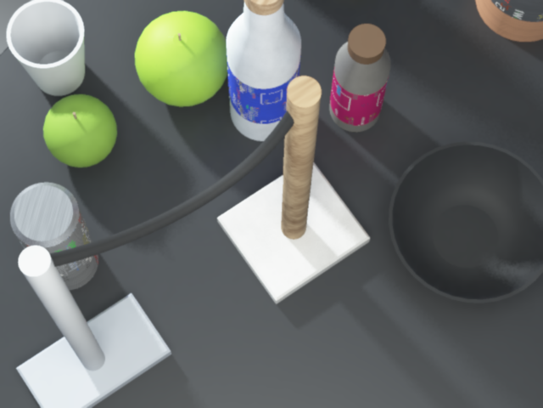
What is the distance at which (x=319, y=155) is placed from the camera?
3.743ft

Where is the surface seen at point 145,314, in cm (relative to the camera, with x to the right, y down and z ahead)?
(-10.6, 9.3, 107.9)

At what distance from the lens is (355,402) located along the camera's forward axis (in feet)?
3.511

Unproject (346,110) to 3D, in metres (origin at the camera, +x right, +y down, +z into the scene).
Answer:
(0.065, -0.081, 1.108)

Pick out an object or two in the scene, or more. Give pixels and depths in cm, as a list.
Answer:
- can (53,228): 97.7 cm
- bottle (261,66): 100.5 cm

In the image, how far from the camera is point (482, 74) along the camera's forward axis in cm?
116.8

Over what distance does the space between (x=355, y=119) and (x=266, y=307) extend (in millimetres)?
182

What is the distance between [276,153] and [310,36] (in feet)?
0.393

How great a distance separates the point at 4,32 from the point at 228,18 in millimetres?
898

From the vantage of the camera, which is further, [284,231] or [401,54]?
[401,54]

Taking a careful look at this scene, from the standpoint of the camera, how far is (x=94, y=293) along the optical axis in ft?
3.604

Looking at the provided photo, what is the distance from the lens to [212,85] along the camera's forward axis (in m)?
1.109

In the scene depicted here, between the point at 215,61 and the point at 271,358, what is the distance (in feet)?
0.846

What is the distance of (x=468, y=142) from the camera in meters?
1.095

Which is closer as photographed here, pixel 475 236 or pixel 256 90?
pixel 256 90

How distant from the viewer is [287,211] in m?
1.035

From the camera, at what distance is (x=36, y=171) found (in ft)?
3.721
